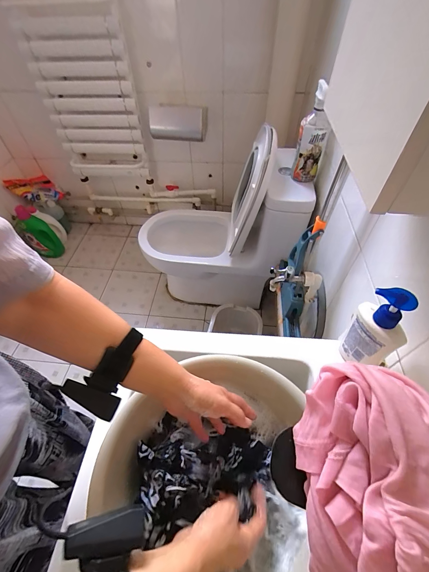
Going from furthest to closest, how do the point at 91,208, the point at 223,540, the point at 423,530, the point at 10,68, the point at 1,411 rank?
the point at 91,208 > the point at 10,68 > the point at 1,411 > the point at 223,540 > the point at 423,530

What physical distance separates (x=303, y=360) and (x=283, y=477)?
0.996ft

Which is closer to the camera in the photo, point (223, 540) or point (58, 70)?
point (223, 540)

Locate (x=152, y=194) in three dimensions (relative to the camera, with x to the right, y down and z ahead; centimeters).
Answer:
(-41.5, -60.9, 177.2)

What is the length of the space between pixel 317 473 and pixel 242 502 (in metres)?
0.263

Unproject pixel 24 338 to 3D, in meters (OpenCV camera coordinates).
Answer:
(-0.207, 0.057, 0.291)

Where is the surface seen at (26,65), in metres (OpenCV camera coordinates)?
(-0.832, -0.976, 1.180)

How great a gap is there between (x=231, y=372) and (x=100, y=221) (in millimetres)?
1834

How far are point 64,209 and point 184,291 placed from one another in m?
1.170

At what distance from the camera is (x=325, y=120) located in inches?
32.69

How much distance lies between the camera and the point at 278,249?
3.567 feet

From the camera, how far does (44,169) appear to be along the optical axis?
1682mm

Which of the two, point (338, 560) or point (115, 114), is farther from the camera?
point (115, 114)

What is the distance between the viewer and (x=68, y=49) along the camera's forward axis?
3.980 feet

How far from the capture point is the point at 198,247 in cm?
142.9

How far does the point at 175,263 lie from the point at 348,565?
1.126 meters

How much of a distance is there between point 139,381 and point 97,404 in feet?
0.177

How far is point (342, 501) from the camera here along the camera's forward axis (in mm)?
154

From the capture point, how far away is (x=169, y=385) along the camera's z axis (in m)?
0.345

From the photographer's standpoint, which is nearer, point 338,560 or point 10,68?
point 338,560

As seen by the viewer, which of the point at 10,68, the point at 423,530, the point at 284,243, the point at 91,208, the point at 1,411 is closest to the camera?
the point at 423,530

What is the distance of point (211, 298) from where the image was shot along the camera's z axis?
146.6 centimetres

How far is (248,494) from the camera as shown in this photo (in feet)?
1.215
